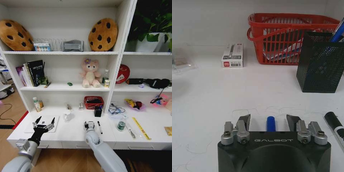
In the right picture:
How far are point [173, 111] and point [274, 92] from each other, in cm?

19.5 centimeters

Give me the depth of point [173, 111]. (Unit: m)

0.251 meters

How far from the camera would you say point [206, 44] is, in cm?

54.3 centimeters

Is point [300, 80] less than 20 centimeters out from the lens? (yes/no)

no

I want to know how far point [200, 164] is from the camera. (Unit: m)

0.175 meters

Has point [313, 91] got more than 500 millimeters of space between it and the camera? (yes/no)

no

